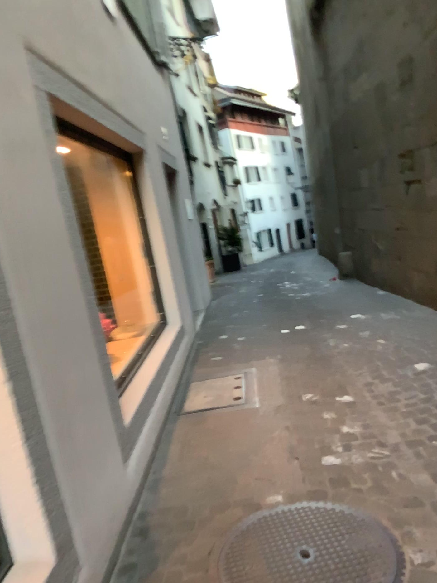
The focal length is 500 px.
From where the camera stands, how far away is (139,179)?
452 cm

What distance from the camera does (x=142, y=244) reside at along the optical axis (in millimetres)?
4720

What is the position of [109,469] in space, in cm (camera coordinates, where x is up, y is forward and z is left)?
(-77, 214, 47)

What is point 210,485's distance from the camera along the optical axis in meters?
2.54

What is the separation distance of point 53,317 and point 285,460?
1519 millimetres

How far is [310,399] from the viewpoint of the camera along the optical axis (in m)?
3.45

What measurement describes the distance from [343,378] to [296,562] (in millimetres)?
1994

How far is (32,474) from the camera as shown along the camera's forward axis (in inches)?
62.5

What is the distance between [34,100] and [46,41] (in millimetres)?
482

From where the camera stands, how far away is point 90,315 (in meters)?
2.26

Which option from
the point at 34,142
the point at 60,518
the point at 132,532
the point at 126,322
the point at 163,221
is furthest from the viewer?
the point at 163,221

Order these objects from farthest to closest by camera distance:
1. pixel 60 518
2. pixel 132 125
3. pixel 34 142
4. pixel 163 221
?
pixel 163 221 → pixel 132 125 → pixel 34 142 → pixel 60 518

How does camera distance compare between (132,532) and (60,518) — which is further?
(132,532)

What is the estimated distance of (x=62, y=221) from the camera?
2.06m

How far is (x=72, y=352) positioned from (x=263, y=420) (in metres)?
1.64

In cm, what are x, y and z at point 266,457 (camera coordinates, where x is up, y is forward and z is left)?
(-92, 274, -26)

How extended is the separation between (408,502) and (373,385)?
4.61 feet

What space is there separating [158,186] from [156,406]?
8.04ft

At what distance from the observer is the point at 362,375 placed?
146 inches

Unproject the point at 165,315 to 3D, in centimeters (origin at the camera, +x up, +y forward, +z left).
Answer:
(-23, 484, 52)

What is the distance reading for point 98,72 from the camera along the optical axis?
3137 mm

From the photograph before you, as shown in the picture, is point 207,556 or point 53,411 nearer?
point 53,411
